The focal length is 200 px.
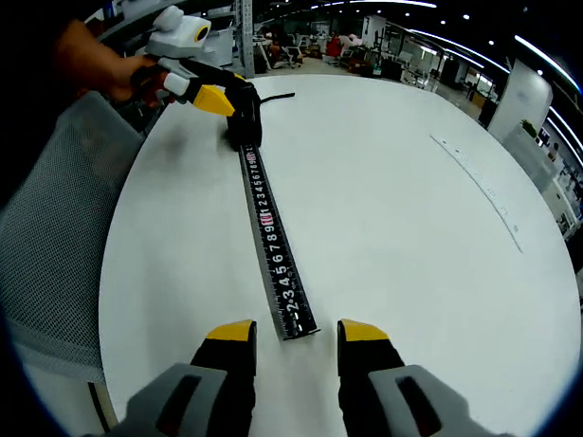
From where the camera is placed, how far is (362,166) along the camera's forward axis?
0.785ft

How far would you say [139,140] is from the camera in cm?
31.1

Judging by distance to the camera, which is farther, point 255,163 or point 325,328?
point 255,163

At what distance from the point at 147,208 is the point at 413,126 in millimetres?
493

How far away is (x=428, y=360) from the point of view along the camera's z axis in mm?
105

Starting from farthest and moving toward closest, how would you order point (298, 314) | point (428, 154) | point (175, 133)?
point (175, 133) > point (428, 154) > point (298, 314)

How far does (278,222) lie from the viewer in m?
0.174

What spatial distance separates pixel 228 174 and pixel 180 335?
0.590ft

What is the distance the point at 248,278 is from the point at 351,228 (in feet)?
0.336

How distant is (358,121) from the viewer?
321 mm

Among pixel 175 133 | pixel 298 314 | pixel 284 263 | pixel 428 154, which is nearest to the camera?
pixel 298 314

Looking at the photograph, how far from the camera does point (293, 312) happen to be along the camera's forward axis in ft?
0.412

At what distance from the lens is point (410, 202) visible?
0.673 feet

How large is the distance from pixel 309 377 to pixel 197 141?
336mm

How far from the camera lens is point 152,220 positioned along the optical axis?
0.623 ft

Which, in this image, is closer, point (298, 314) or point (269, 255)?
point (298, 314)

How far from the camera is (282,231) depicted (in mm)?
168

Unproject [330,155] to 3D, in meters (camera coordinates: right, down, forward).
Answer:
(0.050, -0.082, 0.250)

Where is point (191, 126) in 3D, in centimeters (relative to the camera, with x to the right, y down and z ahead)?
(-19.3, -17.8, 32.3)

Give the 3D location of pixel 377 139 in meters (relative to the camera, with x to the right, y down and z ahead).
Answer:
(0.137, -0.128, 0.285)

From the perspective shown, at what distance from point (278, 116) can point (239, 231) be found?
243mm

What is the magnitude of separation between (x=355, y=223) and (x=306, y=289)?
81 millimetres

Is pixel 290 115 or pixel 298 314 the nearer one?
pixel 298 314
